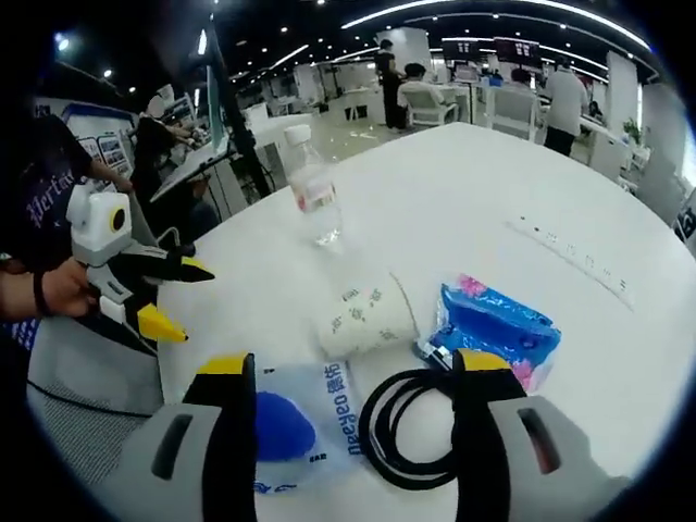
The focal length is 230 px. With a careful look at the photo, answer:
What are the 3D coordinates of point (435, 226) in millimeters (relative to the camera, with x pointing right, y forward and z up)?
(127, 329, 47)

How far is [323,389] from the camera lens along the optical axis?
181 millimetres

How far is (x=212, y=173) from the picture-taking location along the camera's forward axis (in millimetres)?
1403

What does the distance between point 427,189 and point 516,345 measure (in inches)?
12.95

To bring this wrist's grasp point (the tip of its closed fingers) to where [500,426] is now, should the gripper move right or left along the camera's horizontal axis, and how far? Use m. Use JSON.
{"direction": "right", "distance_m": 0.036}

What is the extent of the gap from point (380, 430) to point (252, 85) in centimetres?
602.8

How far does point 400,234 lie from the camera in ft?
1.086

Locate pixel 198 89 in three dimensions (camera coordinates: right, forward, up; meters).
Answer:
(-3.031, 2.867, 3.347)

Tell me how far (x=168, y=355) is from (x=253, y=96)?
19.033 feet

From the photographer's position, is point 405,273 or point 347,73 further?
point 347,73

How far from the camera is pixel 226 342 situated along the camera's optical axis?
0.811 feet

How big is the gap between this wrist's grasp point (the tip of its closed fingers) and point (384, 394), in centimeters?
8.5

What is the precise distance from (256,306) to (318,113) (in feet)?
18.330

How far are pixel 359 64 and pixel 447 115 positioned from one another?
10.352 feet

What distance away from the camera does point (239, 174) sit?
5.360ft

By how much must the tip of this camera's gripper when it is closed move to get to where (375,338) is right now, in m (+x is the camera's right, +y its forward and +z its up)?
(0.009, 0.054, -0.011)

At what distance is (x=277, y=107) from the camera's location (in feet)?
14.140

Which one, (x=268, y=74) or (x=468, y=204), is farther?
(x=268, y=74)

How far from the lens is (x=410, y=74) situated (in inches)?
77.69

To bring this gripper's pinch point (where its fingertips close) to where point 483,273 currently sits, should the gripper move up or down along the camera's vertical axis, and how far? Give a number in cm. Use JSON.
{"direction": "up", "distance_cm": 3.6}

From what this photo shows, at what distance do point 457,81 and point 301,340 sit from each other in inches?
143.48

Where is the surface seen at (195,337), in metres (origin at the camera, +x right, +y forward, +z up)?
(-0.221, 0.258, -0.113)

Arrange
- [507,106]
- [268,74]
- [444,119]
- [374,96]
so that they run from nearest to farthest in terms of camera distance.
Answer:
[507,106] → [444,119] → [374,96] → [268,74]

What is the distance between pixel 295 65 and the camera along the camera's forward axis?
3.858 m

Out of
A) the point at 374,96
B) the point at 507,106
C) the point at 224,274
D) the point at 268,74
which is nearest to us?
the point at 224,274

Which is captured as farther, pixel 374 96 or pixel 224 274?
pixel 374 96

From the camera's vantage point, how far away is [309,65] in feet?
12.838
